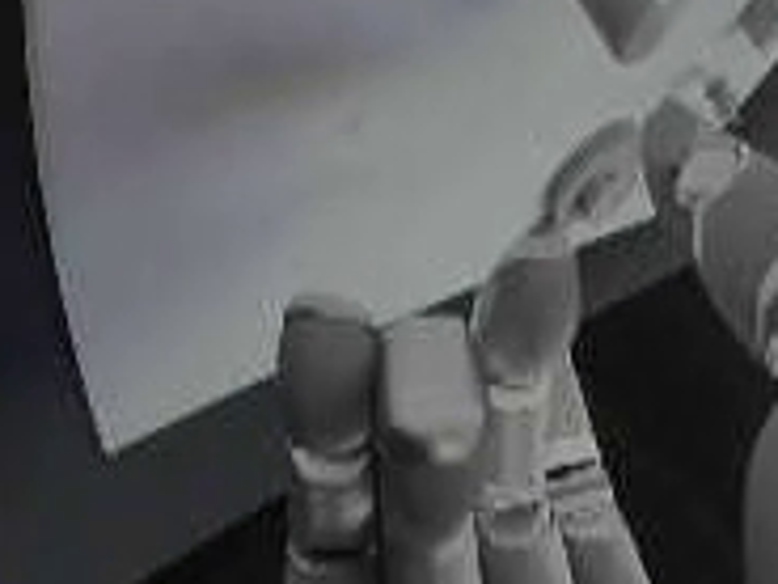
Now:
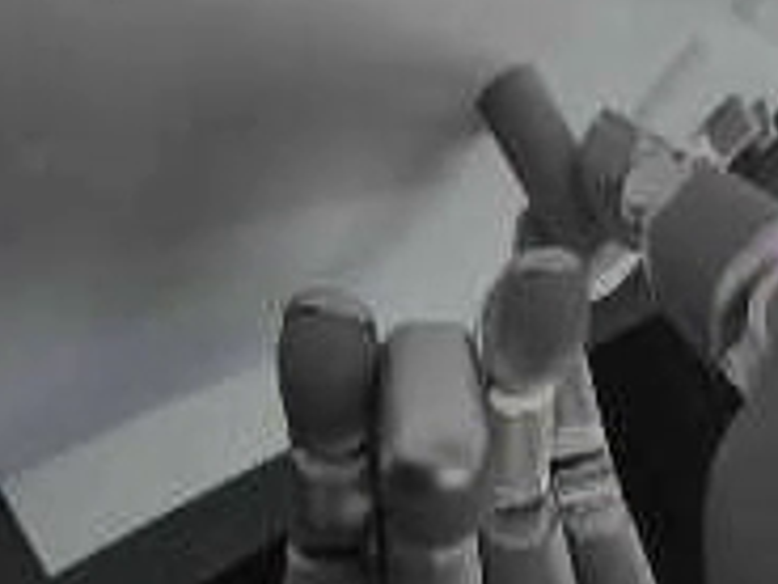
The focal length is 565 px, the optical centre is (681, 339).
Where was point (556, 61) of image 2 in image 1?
out of view
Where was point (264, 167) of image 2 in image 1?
out of view
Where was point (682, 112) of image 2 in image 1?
out of view
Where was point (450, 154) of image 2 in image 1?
[515, 1]
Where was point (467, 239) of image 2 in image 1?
[524, 108]
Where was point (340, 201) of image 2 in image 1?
[417, 32]
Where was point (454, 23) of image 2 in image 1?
out of view
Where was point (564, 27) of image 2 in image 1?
out of view
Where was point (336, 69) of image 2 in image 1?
out of view
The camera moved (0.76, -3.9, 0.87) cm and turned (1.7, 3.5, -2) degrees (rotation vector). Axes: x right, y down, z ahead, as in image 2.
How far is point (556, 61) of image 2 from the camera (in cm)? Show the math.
Same point in image 1: out of view, so can't triangulate
Depth ~ 15.2 cm
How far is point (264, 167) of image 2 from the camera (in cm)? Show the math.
Same point in image 1: out of view, so can't triangulate
Depth ~ 9.9 cm
